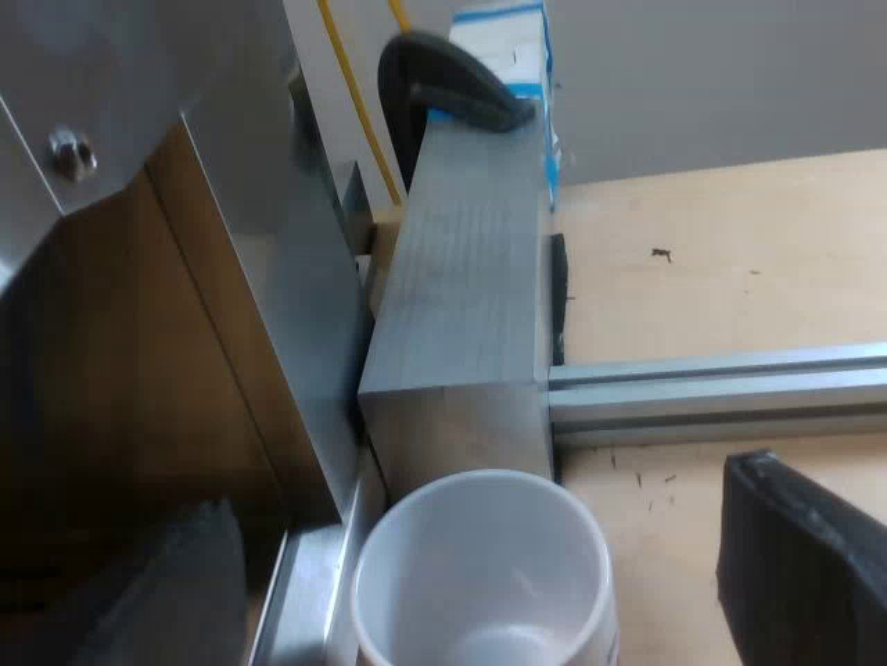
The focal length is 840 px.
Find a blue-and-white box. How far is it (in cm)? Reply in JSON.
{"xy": [506, 42], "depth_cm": 63.6}
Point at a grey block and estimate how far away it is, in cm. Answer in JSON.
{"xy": [464, 250], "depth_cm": 43.7}
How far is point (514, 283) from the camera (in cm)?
40.8
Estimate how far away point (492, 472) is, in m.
0.292
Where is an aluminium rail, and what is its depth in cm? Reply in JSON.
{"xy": [721, 389], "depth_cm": 39.8}
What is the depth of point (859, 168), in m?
0.584
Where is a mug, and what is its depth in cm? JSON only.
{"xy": [416, 555], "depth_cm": 29.7}
